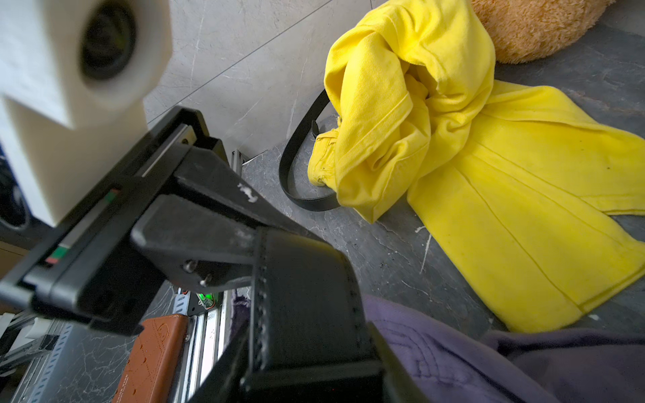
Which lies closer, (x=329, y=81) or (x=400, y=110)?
(x=400, y=110)

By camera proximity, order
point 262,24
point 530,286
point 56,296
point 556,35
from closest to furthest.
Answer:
point 56,296 → point 530,286 → point 556,35 → point 262,24

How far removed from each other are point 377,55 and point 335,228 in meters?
0.234

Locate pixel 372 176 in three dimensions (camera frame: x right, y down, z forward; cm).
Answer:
(7.8, -3.0, 28.7)

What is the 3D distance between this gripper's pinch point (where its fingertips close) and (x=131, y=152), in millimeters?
114

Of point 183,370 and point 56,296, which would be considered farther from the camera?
point 183,370

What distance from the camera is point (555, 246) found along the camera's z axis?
235 millimetres

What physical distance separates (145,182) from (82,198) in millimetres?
23

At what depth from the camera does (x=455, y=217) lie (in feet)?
0.957

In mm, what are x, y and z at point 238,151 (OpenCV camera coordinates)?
(-211, -136, 658)

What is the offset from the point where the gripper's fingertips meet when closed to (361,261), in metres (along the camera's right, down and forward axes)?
(0.072, 0.029, 0.226)

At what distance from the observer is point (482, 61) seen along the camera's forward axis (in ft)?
0.970

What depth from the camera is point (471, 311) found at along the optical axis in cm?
24.1

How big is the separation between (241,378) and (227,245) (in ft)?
0.146

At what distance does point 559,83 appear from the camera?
33.6cm

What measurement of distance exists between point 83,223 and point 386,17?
13.98 inches

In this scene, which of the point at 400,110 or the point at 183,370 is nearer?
the point at 400,110

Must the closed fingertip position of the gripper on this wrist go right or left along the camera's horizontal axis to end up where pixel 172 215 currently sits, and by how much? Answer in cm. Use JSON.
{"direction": "left", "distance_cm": 5.7}

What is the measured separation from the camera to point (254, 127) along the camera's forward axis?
0.624 m

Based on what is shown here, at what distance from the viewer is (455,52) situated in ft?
0.913

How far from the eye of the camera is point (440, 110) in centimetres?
32.3

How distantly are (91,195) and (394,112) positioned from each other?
288mm

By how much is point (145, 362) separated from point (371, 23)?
57.1 centimetres

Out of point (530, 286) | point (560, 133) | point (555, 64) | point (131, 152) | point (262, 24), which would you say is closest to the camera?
point (131, 152)

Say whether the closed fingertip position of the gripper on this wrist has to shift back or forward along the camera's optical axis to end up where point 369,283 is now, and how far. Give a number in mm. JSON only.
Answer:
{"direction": "forward", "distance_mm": 206}

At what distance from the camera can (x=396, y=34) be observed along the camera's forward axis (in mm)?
295

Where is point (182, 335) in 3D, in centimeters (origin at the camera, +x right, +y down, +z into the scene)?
(-21.3, 20.7, 37.5)
